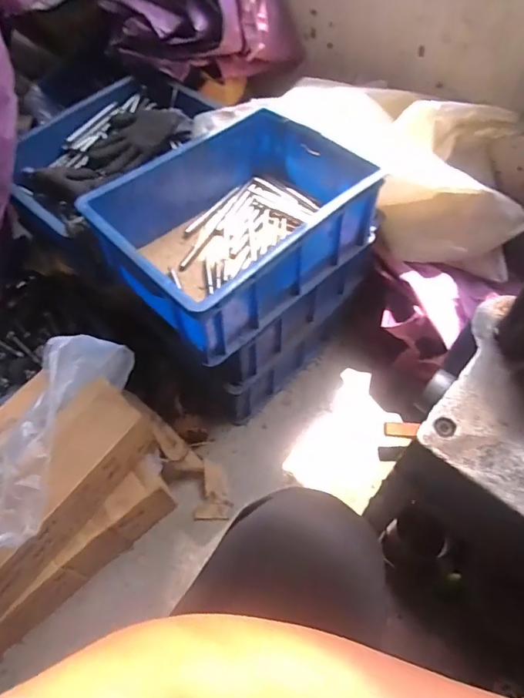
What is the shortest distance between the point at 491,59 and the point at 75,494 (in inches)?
41.93

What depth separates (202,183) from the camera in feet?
2.722

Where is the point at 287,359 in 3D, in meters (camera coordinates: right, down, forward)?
(0.050, 0.021, 0.930)

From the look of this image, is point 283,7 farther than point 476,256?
Yes

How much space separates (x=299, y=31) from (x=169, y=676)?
1269 millimetres

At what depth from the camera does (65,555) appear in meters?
0.723

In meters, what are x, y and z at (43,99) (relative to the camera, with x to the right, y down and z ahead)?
(-0.529, -0.603, 1.134)

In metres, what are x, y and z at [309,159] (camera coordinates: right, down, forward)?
(0.083, -0.334, 0.823)

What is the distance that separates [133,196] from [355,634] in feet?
2.168

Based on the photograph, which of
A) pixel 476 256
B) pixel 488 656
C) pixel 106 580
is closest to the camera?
pixel 488 656

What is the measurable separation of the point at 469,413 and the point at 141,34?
3.016ft

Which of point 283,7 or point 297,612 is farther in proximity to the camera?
point 283,7

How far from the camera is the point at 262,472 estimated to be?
0.895 meters

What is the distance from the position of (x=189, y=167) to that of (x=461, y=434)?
59.7cm

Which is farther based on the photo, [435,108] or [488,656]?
[435,108]

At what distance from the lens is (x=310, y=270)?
740 millimetres

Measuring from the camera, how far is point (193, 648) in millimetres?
283

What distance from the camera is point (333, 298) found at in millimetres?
916

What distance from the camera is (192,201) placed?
0.837 metres

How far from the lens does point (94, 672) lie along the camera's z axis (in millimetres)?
263

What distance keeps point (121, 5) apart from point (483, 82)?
0.737 metres

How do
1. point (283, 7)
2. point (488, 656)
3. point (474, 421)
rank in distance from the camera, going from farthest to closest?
point (283, 7) > point (488, 656) > point (474, 421)

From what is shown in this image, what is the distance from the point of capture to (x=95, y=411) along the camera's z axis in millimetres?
663
